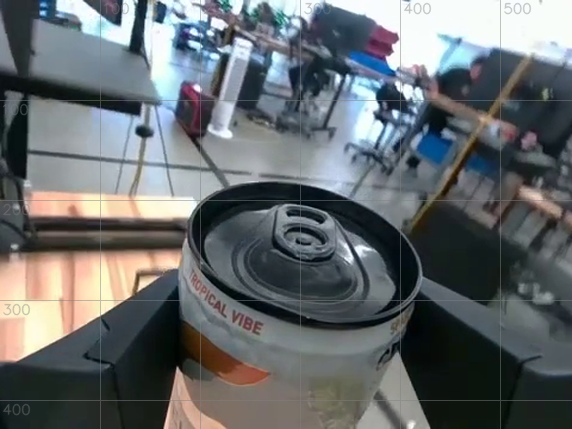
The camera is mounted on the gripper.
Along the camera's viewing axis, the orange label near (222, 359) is 0.08 m out.
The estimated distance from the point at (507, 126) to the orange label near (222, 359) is 2.88 m.
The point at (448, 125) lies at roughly 4.10 m from the camera.
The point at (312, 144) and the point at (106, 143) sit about 2.49 m from each other.
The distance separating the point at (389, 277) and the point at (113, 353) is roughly 0.06 m.
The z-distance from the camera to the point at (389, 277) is 0.09 m.
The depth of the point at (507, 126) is 2.53 m.
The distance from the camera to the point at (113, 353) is 0.06 m.
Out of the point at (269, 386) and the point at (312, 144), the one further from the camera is the point at (312, 144).
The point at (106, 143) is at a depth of 2.78 m.
